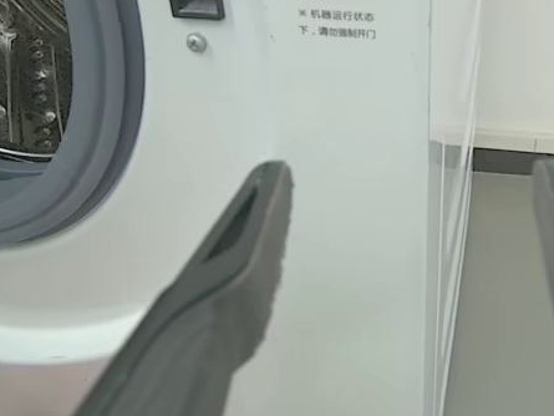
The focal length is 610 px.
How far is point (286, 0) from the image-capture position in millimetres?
223

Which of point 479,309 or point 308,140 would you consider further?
point 479,309

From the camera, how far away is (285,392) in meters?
0.382

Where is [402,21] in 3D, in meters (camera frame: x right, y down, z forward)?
(0.044, -0.067, 0.214)

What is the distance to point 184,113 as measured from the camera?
30.0cm

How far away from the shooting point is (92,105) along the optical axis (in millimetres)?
310

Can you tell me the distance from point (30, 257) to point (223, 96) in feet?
0.634

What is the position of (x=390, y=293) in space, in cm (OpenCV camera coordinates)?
(5.5, 4.2, 30.3)

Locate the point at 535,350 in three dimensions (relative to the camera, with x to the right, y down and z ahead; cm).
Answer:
(28.7, 16.2, 66.5)

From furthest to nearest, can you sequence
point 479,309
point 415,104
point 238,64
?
point 479,309, point 238,64, point 415,104

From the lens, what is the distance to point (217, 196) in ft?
1.064

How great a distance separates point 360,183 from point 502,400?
18.18 inches

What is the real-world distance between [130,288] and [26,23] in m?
0.460

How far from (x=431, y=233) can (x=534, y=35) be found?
2.037ft

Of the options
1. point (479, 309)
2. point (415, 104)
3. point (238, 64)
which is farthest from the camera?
point (479, 309)

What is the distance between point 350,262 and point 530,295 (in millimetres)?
516

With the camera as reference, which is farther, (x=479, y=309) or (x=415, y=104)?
(x=479, y=309)

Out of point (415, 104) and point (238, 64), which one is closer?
point (415, 104)

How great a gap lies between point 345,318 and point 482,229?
56.7 centimetres

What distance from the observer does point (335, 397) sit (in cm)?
37.1

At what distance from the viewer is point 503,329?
2.282 feet

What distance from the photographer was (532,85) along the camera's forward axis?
825 millimetres

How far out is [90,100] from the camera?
308mm
